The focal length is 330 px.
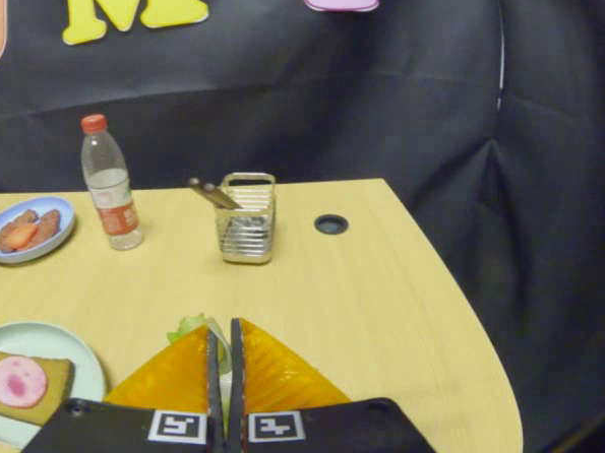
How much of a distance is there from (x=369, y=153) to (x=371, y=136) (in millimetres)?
52

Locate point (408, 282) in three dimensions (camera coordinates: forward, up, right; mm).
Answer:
(430, -91, 147)

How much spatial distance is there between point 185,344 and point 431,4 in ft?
2.848

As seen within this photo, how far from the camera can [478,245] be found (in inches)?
33.90

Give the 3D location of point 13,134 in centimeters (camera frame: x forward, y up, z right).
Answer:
(57.2, 25.3, -74.3)

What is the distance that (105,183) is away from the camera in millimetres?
392

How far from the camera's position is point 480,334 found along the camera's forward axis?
13.13 inches

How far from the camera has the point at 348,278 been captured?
0.443 metres

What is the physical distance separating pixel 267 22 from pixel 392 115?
1.276 ft

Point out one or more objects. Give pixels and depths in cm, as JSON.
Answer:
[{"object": "red cap", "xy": [95, 124], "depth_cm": 34.7}, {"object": "wooden table", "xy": [385, 319], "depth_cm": 37.3}, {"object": "metal utensil holder", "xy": [248, 221], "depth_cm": 46.3}]

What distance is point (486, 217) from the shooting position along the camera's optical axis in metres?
0.819

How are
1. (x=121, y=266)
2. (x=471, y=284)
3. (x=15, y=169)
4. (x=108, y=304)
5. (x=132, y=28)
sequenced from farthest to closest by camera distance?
1. (x=471, y=284)
2. (x=15, y=169)
3. (x=132, y=28)
4. (x=121, y=266)
5. (x=108, y=304)

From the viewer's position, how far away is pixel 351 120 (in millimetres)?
750

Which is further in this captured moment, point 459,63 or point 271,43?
point 459,63

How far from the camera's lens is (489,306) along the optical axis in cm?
79.7

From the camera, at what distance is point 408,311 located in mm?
383

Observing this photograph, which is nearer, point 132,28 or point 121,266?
point 121,266

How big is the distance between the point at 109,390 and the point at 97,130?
37.2cm
